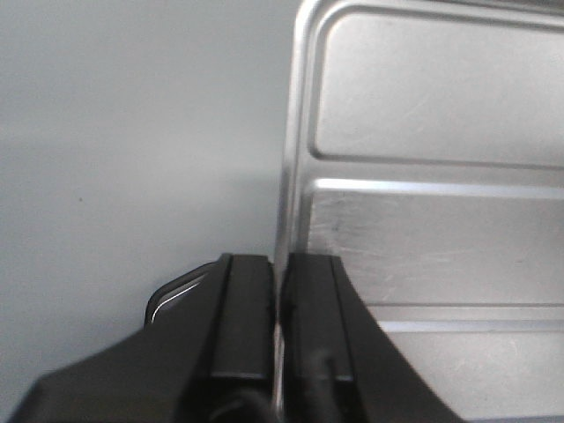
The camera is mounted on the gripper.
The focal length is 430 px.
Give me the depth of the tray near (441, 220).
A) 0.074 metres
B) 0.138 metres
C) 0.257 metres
B
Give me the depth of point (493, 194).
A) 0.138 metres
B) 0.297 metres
A
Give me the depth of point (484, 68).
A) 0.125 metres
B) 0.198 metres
A
